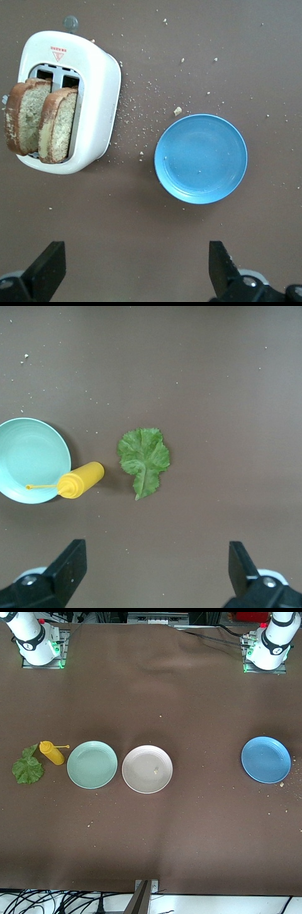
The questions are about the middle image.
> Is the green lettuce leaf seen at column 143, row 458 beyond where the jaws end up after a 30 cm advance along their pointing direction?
yes
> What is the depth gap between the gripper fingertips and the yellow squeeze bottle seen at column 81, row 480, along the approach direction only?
27.9 cm
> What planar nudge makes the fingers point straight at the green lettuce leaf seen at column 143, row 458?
6.1 cm left, then 1.3 cm up
